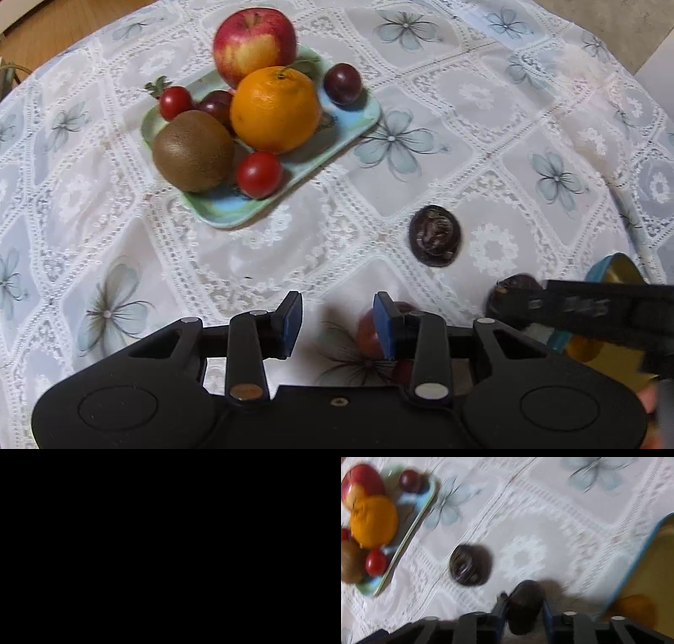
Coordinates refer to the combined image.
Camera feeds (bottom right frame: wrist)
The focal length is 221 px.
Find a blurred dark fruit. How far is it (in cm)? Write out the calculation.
Pixel: (526, 603)
Edges: (507, 600), (538, 614)
Apparent size = sqrt((538 - 507)^2 + (614 - 600)^2) = 34 px
Actual size ≈ 2.1 cm
Distance from the camera = focal length * actual size / apparent size = 221 * 2.1 / 34 = 13.7 cm
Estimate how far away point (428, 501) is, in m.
0.26
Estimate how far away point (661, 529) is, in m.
0.18
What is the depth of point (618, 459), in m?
0.22
